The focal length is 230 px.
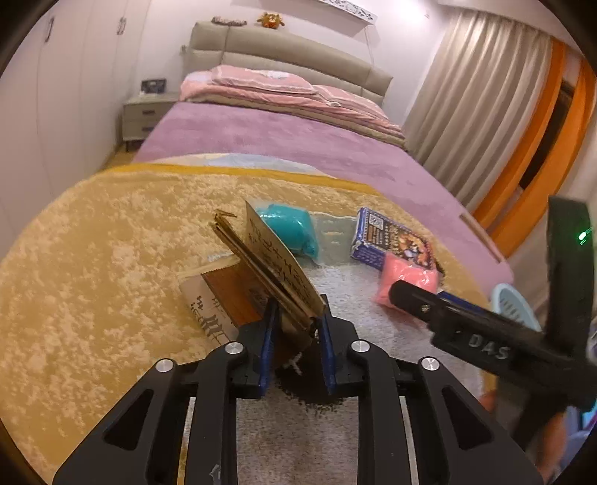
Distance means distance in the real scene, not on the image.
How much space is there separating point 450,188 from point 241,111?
5.844ft

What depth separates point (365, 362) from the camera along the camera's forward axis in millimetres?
69

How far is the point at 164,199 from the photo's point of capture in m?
0.17

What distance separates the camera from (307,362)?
0.410 ft

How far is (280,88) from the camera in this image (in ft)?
3.78

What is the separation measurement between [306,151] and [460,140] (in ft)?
5.41

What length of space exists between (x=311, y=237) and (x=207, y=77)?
4.673ft

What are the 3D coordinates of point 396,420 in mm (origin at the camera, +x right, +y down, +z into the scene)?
(26, 46, 44)

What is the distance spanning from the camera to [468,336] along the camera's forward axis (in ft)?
0.26

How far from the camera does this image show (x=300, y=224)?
0.17 m

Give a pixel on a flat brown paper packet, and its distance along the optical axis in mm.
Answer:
(278, 261), 113 mm

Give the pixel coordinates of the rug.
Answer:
[93, 261]

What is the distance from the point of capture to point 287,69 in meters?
1.41

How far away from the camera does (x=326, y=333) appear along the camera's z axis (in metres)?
0.09

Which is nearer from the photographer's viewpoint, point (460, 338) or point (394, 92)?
point (460, 338)

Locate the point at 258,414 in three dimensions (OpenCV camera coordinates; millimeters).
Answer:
(-21, 88, 97)

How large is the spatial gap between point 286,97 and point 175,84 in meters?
1.09

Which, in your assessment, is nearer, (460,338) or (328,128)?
(460,338)
